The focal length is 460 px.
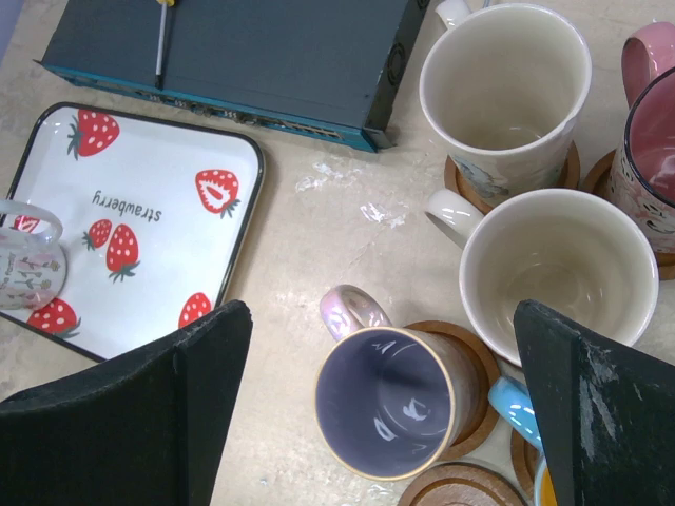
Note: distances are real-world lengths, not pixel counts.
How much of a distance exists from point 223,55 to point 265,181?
0.133m

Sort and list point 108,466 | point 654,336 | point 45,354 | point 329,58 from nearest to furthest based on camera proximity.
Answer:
point 108,466 → point 654,336 → point 329,58 → point 45,354

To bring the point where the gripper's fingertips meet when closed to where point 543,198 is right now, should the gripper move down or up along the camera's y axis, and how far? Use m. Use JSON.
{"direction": "up", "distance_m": 0.046}

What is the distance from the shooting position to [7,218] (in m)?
0.570

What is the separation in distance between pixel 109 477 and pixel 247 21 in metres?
0.479

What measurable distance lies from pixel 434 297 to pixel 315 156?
0.184 m

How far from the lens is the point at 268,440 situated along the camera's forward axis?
1.375 ft

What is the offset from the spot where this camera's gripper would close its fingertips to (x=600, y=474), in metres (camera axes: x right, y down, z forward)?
(0.038, 0.027, -0.063)

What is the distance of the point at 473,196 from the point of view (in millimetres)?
375

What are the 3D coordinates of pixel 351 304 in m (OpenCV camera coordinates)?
(0.010, 0.034, 0.306)

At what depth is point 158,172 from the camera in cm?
53.4

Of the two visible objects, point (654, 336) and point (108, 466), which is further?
point (654, 336)

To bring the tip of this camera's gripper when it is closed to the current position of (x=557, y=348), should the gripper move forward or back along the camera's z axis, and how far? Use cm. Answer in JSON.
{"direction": "back", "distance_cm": 4.1}

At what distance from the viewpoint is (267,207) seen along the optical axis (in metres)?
0.470

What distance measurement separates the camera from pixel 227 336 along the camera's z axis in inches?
5.16

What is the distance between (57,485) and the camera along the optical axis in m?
0.068

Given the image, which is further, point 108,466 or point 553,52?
point 553,52

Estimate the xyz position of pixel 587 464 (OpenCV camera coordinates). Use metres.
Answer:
(0.053, 0.045, 0.091)

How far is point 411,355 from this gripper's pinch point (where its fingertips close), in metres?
0.227

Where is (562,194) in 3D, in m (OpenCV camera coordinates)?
(0.114, -0.030, 0.221)

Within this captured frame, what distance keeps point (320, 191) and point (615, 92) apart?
0.272m

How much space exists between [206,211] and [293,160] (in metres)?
0.108

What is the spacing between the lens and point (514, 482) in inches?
12.95

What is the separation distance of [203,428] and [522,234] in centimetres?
21.6

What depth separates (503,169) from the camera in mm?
260

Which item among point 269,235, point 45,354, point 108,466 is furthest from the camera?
point 45,354
